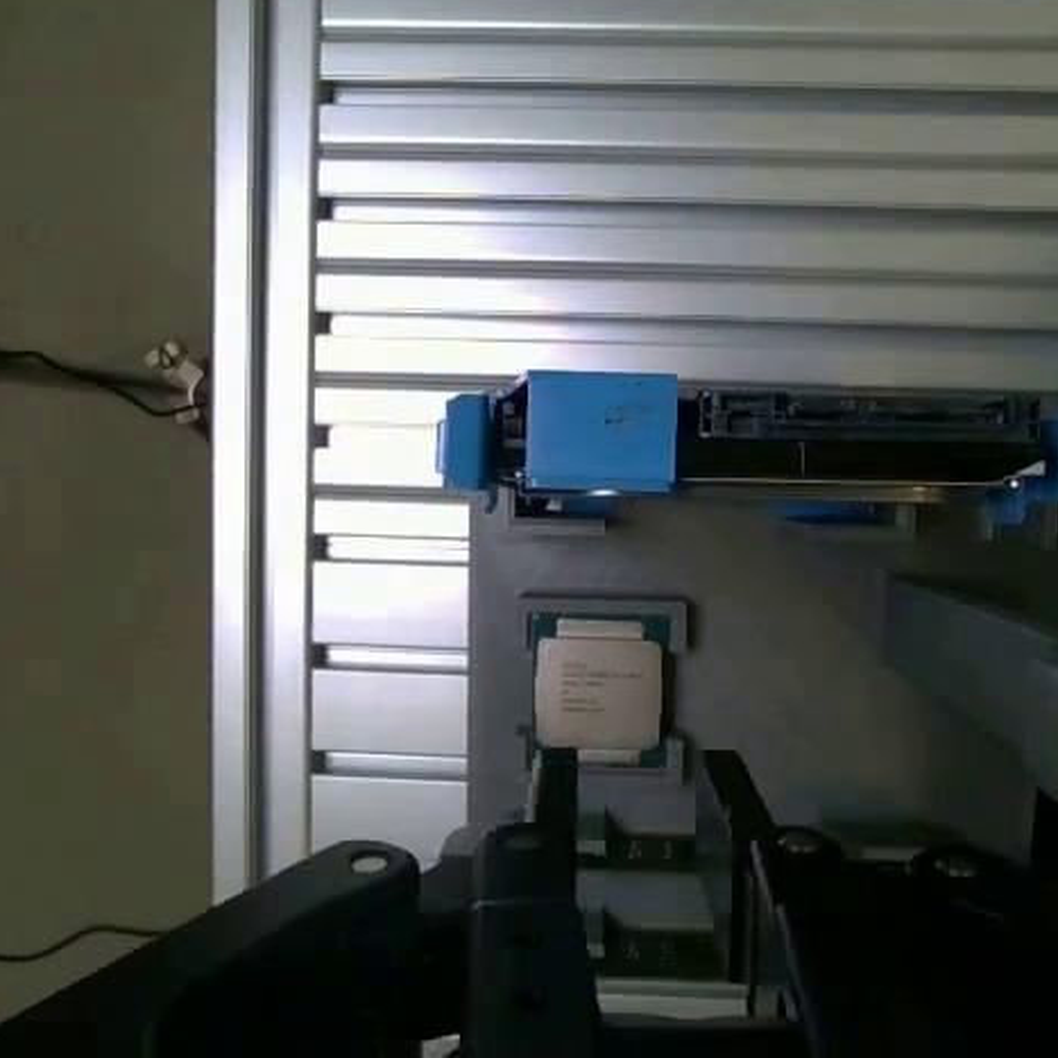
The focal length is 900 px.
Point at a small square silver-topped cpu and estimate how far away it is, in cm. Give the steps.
Pixel: (599, 692)
Edges: (535, 695), (662, 695)
Size in pixels = 662 − 535 = 127 px
True size ≈ 4.2 cm
Distance = focal length × true size / size in pixels = 900 × 4.2 / 127 = 29.8 cm
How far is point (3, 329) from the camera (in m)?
1.166
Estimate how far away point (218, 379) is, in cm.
31.0
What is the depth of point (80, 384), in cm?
115.2
